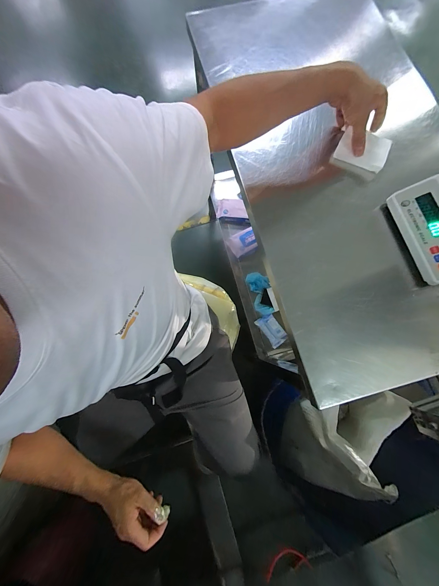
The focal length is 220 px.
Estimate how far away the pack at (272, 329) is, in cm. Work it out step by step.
Edges: (260, 317), (281, 345)
Actual size ≈ 15.1 cm
Size in the image = √((281 - 260)² + (345 - 317)²) = 35 px
Distance = focal length × actual size / size in the image = 220 × 15.1 / 35 = 94.9 cm
